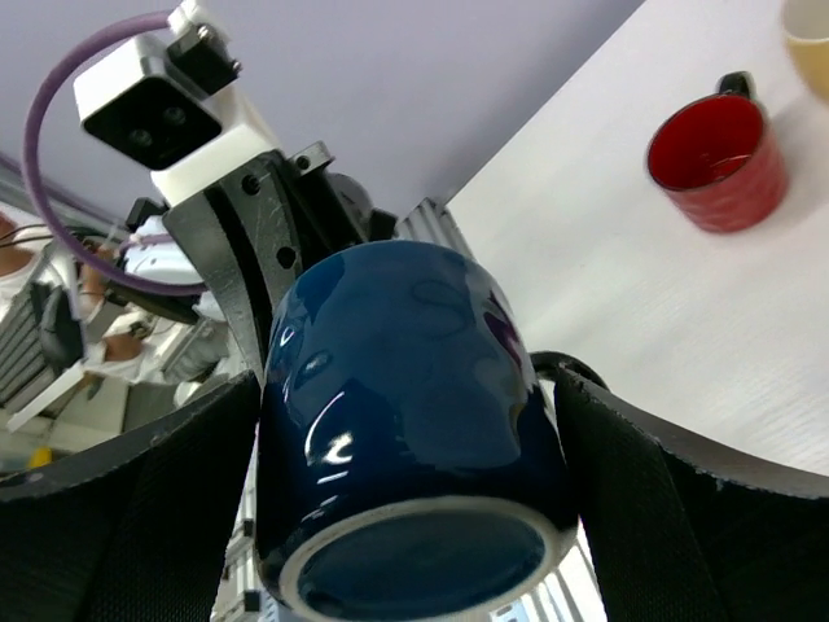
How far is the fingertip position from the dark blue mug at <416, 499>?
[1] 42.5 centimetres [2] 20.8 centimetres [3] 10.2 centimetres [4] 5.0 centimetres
[4]
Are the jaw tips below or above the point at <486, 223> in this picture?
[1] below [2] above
[1]
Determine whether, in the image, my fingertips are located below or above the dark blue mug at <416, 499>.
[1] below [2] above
[2]
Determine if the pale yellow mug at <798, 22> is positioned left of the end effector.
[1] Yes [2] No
[2]
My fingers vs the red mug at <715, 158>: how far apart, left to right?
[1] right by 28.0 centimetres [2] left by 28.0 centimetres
[1]
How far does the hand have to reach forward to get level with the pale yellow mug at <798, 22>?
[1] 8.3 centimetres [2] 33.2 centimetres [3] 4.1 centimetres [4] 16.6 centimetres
[2]
